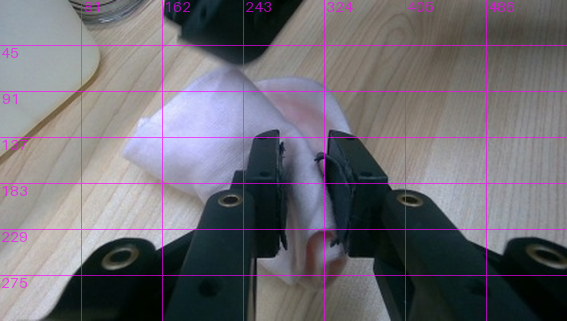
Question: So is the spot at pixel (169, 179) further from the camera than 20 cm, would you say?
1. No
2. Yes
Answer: 1. No

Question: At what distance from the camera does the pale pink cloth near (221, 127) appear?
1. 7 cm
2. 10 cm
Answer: 2. 10 cm

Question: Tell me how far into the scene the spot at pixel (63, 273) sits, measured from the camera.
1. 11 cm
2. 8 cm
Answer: 1. 11 cm

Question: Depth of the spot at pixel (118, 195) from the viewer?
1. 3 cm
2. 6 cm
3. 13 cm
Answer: 3. 13 cm

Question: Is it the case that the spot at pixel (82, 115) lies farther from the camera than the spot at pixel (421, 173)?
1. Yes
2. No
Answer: 1. Yes

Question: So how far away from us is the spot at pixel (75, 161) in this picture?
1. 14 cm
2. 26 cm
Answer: 1. 14 cm

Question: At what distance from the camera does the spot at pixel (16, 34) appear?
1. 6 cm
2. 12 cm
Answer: 2. 12 cm

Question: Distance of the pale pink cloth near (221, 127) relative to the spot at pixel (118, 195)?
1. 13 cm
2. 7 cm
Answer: 2. 7 cm

